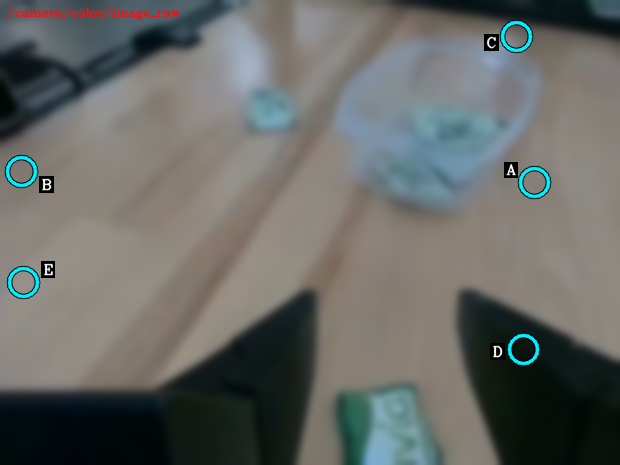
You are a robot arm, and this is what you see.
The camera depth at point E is 7.6 inches.
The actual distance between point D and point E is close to 8.0 inches.
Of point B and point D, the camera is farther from point B.
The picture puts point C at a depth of 17.3 inches.
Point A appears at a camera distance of 9.8 inches.
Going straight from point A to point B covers 12.0 inches.
